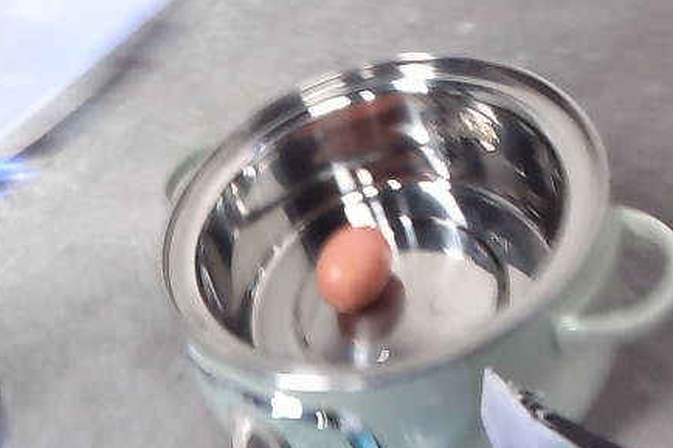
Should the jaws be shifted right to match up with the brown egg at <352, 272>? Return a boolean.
True
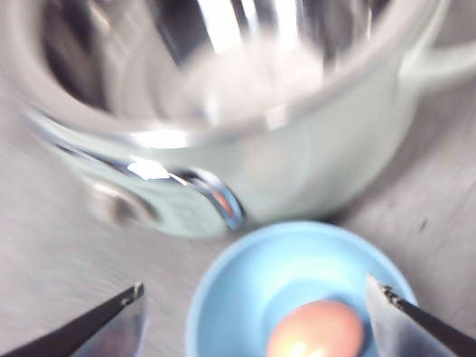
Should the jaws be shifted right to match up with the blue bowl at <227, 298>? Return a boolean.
False
